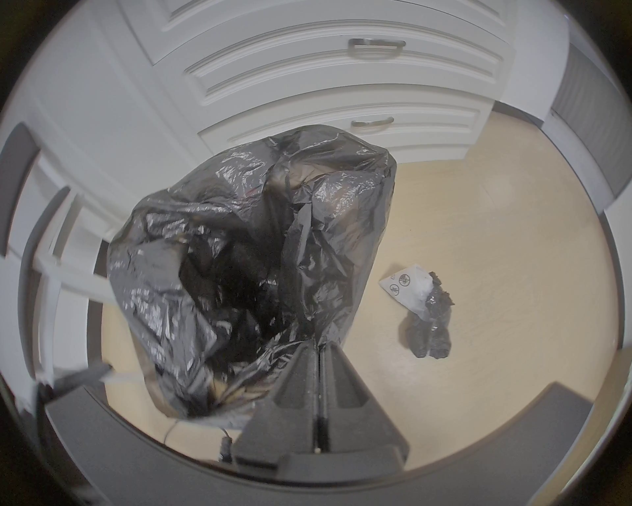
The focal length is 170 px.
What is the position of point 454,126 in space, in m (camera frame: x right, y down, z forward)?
(0.400, -0.367, 0.338)

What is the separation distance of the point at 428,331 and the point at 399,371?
0.344 ft

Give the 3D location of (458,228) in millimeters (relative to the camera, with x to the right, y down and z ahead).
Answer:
(387, -67, 382)

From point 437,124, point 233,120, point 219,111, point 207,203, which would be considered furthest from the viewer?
point 437,124

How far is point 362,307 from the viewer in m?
0.357

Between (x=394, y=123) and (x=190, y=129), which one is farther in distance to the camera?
(x=394, y=123)

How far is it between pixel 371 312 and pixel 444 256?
233mm

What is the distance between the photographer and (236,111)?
26.6cm

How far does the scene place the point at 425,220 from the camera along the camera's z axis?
408 millimetres

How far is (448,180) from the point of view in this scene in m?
0.445

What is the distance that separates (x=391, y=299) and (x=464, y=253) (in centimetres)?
23.9

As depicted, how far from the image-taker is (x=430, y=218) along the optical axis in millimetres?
407

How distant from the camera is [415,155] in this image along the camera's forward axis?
0.458 meters

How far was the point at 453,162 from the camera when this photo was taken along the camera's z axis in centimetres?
46.8

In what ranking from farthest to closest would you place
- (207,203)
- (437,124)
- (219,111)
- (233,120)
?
(437,124), (233,120), (219,111), (207,203)

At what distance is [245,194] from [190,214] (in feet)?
0.187

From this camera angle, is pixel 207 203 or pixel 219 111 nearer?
pixel 207 203

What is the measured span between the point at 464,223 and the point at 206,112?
0.689 m

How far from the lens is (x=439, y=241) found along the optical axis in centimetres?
37.9

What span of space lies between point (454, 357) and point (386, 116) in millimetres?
576

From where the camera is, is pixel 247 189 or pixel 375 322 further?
pixel 375 322

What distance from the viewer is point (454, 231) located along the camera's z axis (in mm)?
382

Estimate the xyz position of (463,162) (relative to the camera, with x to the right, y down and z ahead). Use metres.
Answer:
(0.548, -0.335, 0.463)
